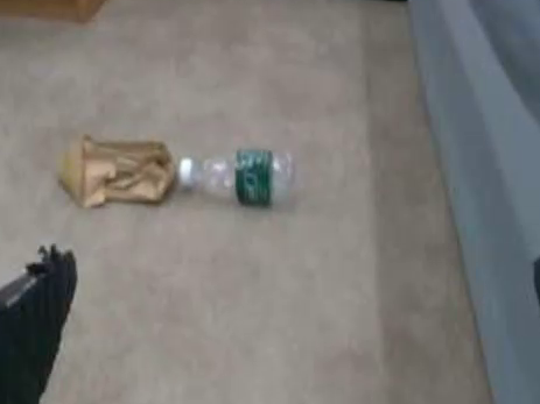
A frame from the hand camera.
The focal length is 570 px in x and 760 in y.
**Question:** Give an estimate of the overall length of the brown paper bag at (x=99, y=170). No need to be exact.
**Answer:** about 18 cm

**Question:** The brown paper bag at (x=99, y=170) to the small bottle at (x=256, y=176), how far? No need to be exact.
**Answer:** about 24 cm

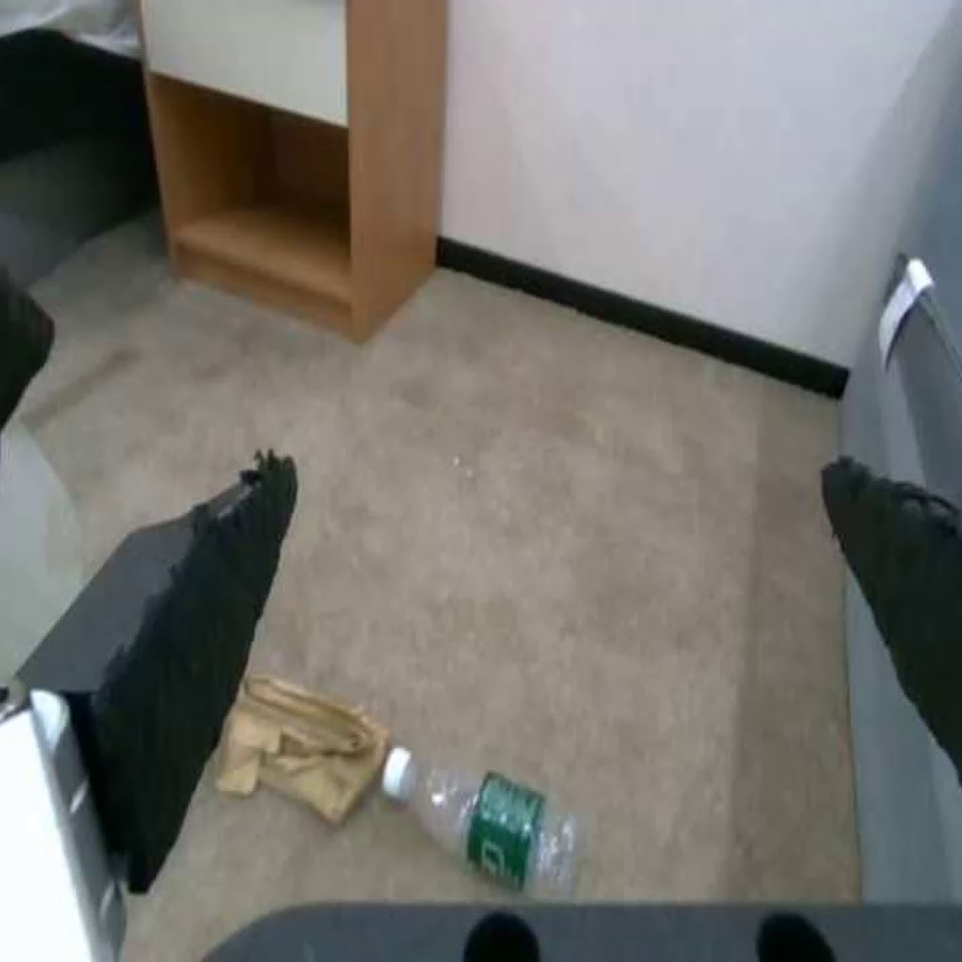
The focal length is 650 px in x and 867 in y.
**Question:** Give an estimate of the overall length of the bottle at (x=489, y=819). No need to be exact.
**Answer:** about 18 cm

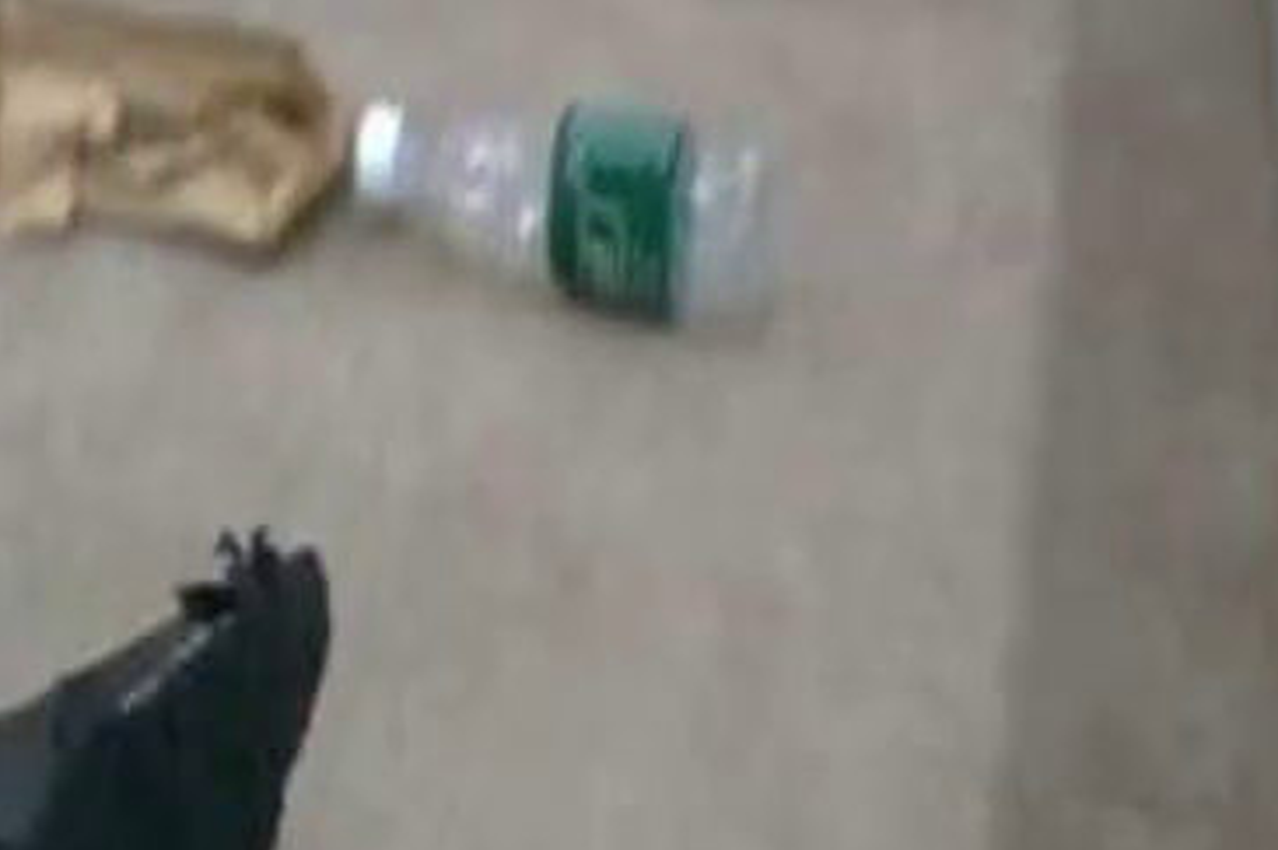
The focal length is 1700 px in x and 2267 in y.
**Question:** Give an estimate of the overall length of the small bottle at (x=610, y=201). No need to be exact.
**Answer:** about 18 cm

